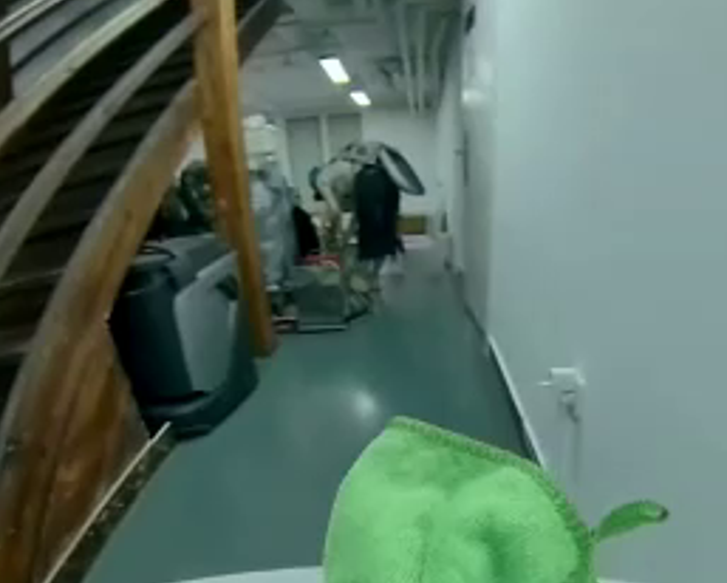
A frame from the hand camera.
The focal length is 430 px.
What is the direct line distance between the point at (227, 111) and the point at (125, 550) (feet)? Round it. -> 6
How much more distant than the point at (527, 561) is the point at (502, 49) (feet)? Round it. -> 5
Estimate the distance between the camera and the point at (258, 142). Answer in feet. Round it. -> 9
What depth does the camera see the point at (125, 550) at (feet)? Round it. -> 4
